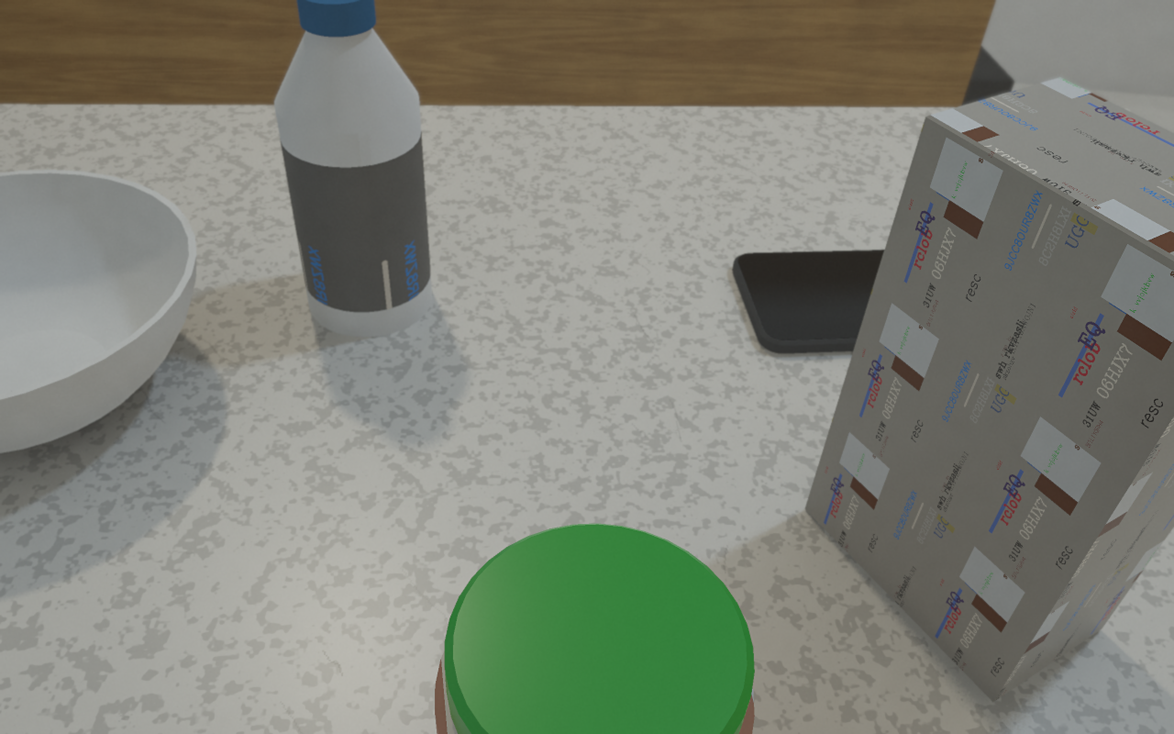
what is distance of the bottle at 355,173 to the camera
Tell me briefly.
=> Approximately 406 millimeters.
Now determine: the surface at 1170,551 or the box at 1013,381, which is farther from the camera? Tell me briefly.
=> The surface at 1170,551 is deeper.
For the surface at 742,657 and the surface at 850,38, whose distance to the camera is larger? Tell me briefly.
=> The surface at 850,38 is the farther one.
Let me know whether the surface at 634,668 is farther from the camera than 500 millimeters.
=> no
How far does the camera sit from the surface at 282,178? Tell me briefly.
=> Estimated at 566 millimeters.
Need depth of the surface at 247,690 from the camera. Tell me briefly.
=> Close to 326 millimeters.
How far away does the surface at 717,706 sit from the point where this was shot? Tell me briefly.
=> 204 millimeters from the camera.
